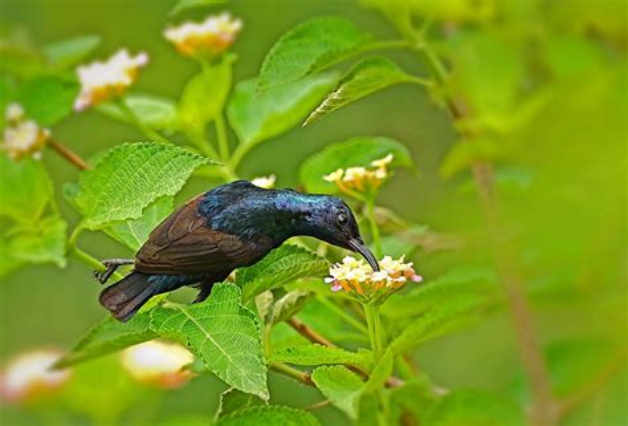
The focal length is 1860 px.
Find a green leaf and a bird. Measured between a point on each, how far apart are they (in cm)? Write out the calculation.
Green leaf: pixel (133, 181), depth ≈ 65.2 cm
Bird: pixel (227, 242), depth ≈ 64.0 cm
Gap across the image ≈ 4.0 cm
Depth gap = 65.2 - 64.0 = 1.2 cm
Straight-line distance = √(gap across the image² + depth gap²) = √(4.0² + 1.2²) = 4.2 cm
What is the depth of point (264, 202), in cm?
65.5
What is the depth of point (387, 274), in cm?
63.7
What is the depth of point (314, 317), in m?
0.754
